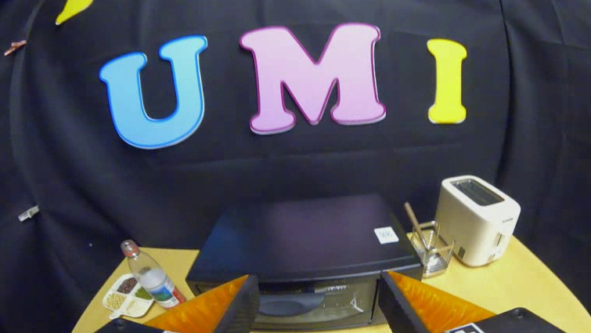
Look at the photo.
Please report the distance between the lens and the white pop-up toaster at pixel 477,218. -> About 38.9 cm
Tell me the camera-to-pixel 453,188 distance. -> About 49.8 cm
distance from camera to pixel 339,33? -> About 56.1 cm
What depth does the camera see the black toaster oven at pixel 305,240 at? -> About 35.4 cm
